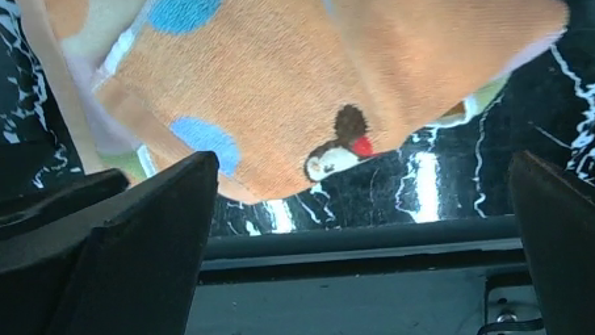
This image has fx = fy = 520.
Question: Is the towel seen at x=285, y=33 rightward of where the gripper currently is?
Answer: No.

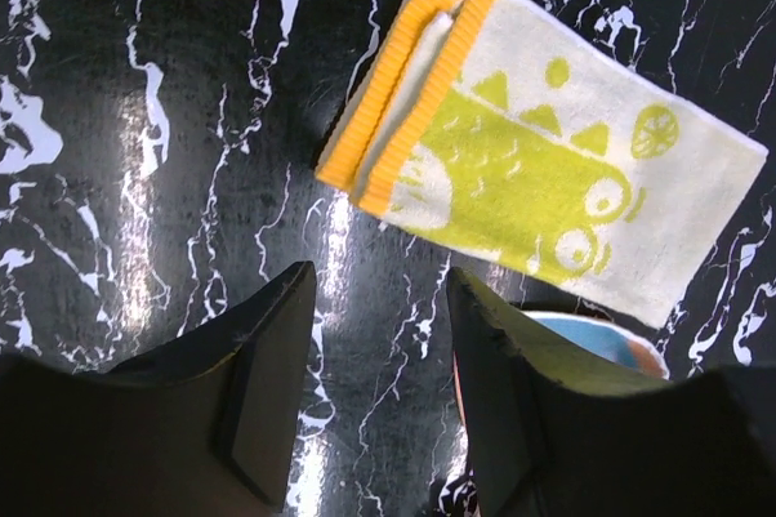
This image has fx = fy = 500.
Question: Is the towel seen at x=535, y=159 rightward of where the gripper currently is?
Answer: Yes.

